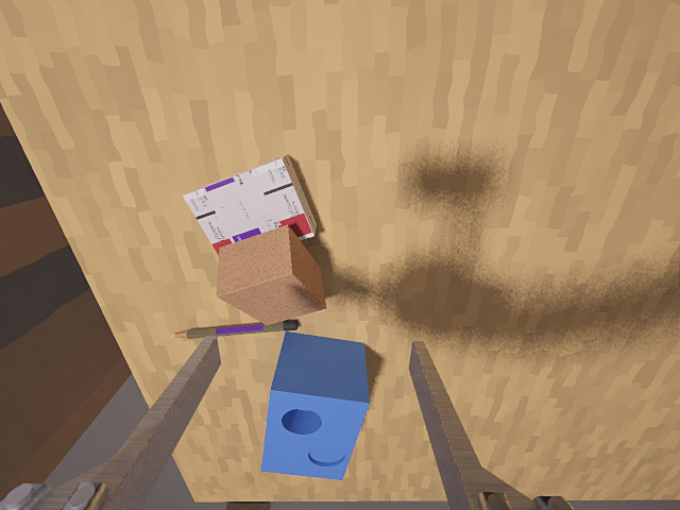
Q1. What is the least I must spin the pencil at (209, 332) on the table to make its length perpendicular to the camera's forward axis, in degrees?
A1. Approx. 7°.

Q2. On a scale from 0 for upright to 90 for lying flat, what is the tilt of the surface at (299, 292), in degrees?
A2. Approx. 58°.

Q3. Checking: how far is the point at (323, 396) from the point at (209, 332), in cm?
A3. Approx. 14 cm.

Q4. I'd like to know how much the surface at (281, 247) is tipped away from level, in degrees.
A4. Approx. 58°.

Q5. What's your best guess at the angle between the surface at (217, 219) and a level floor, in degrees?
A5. Approx. 0°.

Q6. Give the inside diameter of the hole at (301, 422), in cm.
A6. Approx. 4 cm.

